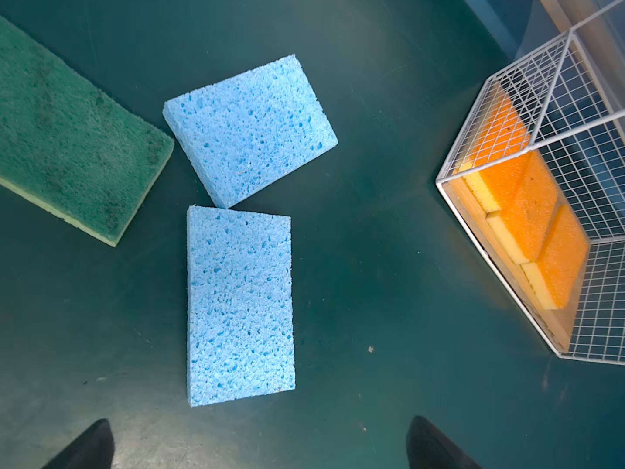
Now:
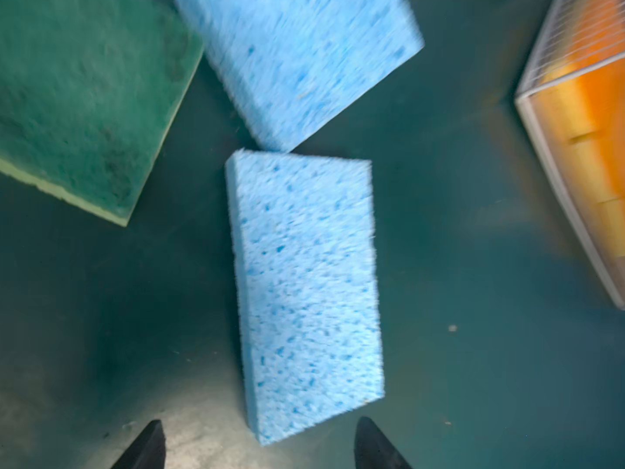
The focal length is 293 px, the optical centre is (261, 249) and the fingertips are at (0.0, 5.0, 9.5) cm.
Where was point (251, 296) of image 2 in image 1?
[192, 299]
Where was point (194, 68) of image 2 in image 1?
[167, 157]
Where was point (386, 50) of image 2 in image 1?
[306, 145]
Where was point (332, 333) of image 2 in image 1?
[253, 334]
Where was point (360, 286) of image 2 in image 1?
[278, 302]
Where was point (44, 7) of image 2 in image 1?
[82, 126]
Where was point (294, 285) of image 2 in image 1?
[226, 296]
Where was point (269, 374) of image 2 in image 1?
[201, 355]
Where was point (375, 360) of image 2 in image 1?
[288, 359]
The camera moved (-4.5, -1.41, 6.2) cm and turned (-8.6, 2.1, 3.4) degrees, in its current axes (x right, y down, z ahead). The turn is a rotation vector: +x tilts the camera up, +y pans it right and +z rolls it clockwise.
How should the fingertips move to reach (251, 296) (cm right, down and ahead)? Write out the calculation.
Match in image 1: (192, 299)
Lens distortion: small
With the camera's turn undone = (192, 299) rotated by (8.6, -2.1, -3.4) degrees = (183, 259)
Shift in x = 183 − 251 = -68 px
Pixels from centre = 183 − 261 = -78 px
Depth = (focal length × move right − pixels from centre × move ahead) ÷ shift = (293 × (-4.5) − (-78) × 6.2) ÷ (-68) = (-1318.5 − (-483.6)) ÷ (-68) = -834.9 ÷ (-68) = 12.3 cm
Right of the camera ≈ -0.4 cm
Down from the camera ≈ 1.8 cm
From the fingertips = (right, down, depth) − fingertips = (-0.4, 1.8, 12.3) − (0.0, 5.0, 9.5) = (-0.4, -3.2, 2.8) cm
Would the fingertips close on that exact spot? no
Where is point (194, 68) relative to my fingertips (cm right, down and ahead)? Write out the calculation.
Match in image 1: (167, 157)
Lens distortion: small
With the camera's turn undone = (167, 157) rotated by (8.6, -2.1, -3.4) degrees = (142, 111)
Shift in x = 142 − 194 = -52 px
Pixels from centre = 142 − 261 = -119 px
Depth = (focal length × move right − pixels from centre × move ahead) ÷ shift = (293 × (-4.5) − (-119) × 6.2) ÷ (-52) = (-1318.5 − (-737.8)) ÷ (-52) = -580.7 ÷ (-52) = 11.2 cm
Right of the camera ≈ -2.5 cm
Down from the camera ≈ -6.5 cm
From the fingertips = (right, down, depth) − fingertips = (-2.5, -6.5, 11.2) − (0.0, 5.0, 9.5) = (-2.5, -11.5, 1.7) cm
Would the fingertips close on that exact spot? no
